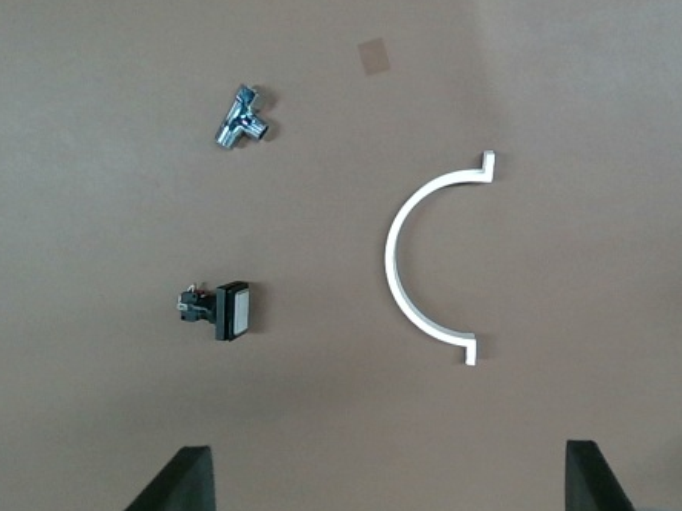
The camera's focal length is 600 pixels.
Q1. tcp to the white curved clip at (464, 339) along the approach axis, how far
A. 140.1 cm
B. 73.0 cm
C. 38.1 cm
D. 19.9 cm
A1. C

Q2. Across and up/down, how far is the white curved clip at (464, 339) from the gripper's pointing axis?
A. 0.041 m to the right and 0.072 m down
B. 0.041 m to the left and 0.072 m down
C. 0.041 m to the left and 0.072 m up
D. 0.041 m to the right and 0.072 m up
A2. A

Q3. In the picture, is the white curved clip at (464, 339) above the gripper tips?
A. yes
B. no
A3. A

